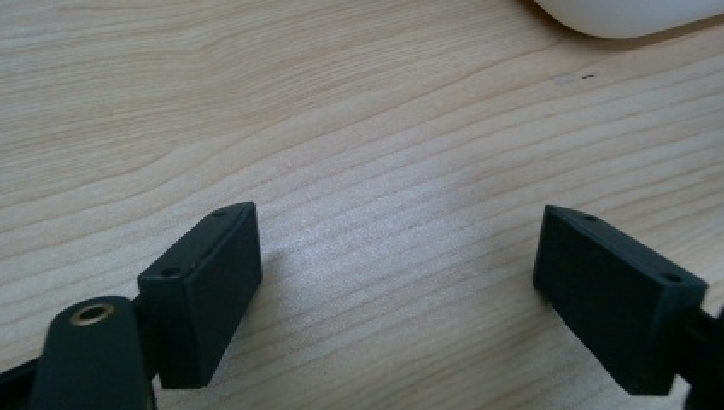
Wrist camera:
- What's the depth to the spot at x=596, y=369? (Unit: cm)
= 9.2
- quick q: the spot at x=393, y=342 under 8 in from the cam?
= yes
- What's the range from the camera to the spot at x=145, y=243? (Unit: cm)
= 10.7
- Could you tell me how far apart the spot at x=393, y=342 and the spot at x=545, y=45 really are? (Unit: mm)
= 132
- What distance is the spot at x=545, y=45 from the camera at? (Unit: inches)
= 5.9
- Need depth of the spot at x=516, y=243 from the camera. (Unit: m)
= 0.109
